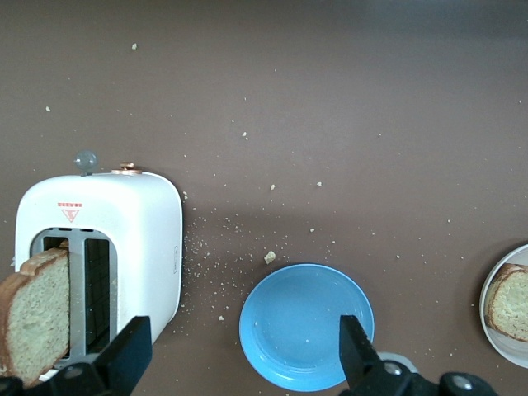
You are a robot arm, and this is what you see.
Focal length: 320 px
Question: Determine the left-right offset of the blue plate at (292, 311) from the fingertips. Report lengths in m. No need to be exact.
Answer: 0.05 meters to the right

Question: Is the toaster on the left or right of the gripper as seen in the photo?
Answer: left

Question: How far must I push the gripper forward so the fingertips line up with the toaster in m? No need to be exact.
Answer: roughly 0.15 meters

Question: how far forward must the claw go to be level with the blue plate
Report lengths in m. No need to be exact.
Answer: roughly 0.31 meters

Question: How far above or below the gripper's pointing line is the toaster in the wrist camera image in m? No need to be exact.
Answer: 0.03 meters up

